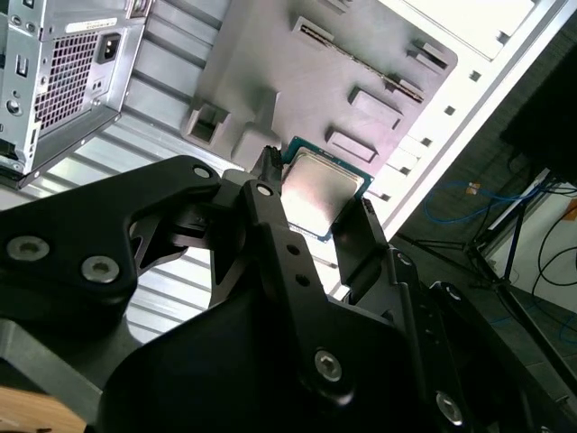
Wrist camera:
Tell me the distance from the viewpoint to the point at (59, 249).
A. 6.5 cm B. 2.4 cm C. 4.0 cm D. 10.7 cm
A
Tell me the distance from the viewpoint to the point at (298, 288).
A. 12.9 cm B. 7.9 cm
B
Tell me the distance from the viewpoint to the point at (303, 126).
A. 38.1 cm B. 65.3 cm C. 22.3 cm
A
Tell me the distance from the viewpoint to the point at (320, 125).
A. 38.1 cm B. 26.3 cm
A
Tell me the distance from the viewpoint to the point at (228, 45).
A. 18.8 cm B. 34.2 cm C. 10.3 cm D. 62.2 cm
B
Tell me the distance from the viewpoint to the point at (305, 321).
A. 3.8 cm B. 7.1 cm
B
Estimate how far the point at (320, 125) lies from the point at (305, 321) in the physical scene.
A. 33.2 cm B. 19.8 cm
A
